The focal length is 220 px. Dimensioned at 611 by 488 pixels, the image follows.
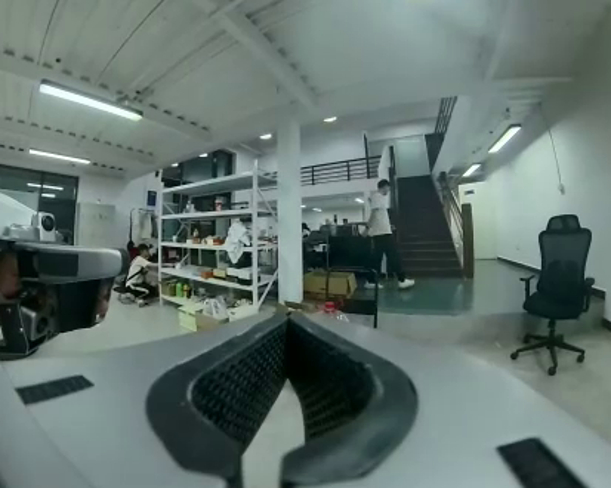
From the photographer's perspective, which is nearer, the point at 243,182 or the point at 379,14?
the point at 379,14

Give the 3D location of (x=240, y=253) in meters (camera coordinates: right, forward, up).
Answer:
(-0.716, 2.431, -0.117)

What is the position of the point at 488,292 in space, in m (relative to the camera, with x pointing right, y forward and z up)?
(2.504, 2.662, -0.737)

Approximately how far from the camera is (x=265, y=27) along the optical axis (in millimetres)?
1317

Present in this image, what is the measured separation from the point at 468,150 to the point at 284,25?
459.8cm

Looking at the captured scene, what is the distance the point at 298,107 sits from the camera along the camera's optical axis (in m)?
2.561

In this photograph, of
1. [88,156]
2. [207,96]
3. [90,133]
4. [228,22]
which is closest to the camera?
[228,22]

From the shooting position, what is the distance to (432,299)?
8.932ft

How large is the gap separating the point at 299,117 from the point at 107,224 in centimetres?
545.5

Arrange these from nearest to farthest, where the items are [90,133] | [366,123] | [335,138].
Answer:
[90,133], [366,123], [335,138]

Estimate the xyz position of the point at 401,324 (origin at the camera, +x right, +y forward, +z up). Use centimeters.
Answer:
(102.6, 232.1, -88.1)

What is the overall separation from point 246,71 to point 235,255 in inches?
79.66

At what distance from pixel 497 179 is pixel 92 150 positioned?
352.37 inches

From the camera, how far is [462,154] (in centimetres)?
419.2

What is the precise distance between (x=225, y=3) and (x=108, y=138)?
3685 millimetres

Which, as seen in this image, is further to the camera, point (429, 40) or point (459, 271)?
point (459, 271)

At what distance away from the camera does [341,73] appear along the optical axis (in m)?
1.991

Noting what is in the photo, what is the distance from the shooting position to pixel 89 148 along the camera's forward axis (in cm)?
312.9

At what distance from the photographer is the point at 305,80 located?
6.959ft

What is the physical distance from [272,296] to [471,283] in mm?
3064

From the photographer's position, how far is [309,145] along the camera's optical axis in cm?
882.1

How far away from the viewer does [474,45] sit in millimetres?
1355

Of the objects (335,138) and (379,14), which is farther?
(335,138)
